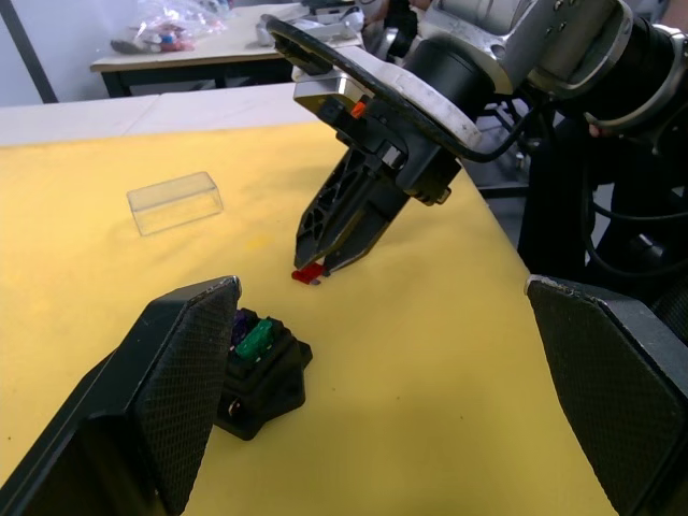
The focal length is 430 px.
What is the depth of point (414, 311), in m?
0.210
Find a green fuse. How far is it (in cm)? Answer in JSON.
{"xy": [256, 343], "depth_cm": 15.2}
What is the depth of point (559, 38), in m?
0.191
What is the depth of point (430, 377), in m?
0.178
